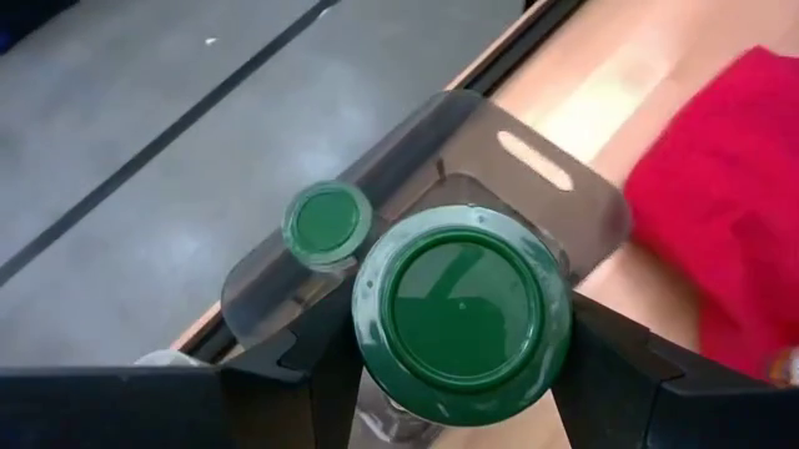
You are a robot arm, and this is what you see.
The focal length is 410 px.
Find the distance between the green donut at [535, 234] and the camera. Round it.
No green donut in view, so I can't say.
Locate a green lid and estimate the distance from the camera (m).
[462, 311], 0.08 metres
